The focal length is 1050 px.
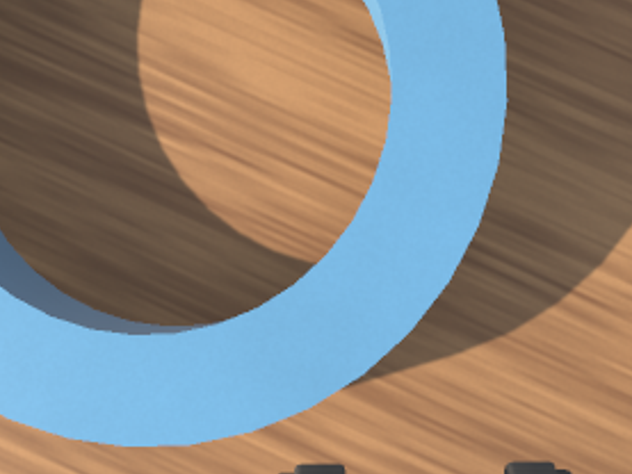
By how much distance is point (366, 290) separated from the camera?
15.9 centimetres

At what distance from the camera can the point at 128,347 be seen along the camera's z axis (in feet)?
0.53

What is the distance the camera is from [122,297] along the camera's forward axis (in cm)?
18.6

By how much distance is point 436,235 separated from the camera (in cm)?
15.8

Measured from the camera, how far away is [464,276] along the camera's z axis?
0.595 ft

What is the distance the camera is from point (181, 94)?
0.19m

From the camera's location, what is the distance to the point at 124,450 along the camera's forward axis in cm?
18.5
